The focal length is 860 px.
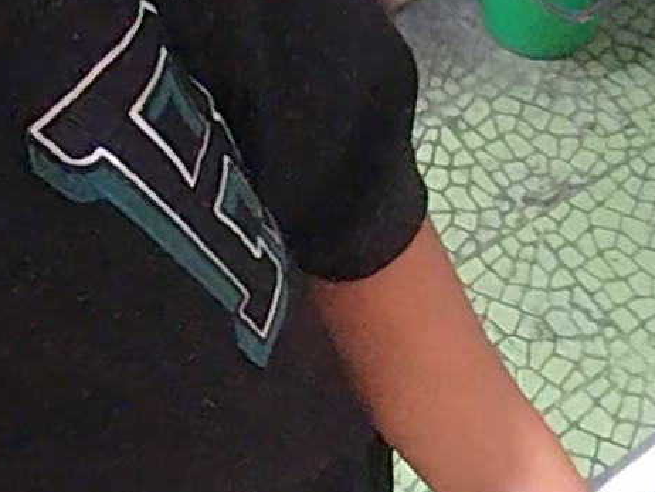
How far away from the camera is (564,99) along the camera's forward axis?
1592 millimetres

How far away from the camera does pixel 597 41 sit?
1.640m

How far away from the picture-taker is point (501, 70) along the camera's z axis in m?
1.624

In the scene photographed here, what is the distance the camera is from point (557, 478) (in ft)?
1.190

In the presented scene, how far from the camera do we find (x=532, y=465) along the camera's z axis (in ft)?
1.187

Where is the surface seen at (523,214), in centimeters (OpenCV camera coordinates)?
(35.2, -5.6, 149.9)

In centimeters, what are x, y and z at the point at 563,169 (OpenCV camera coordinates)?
(43.5, -14.1, 153.6)

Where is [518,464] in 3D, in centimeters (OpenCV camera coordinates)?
(8.3, 9.5, 36.3)

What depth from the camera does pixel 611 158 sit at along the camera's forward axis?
153.3 centimetres

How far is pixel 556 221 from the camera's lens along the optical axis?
1492 millimetres

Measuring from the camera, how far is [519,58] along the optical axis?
1.647 metres

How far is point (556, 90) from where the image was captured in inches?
63.39
